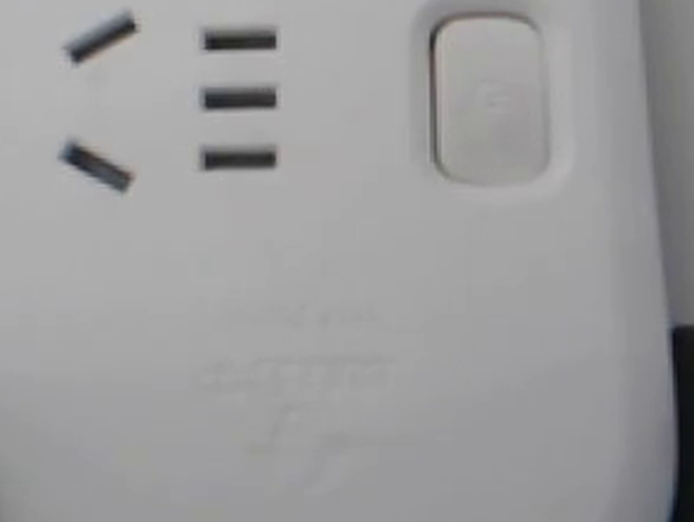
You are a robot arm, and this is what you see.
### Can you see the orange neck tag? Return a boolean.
false

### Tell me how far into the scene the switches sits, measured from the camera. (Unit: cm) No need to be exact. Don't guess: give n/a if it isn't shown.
11

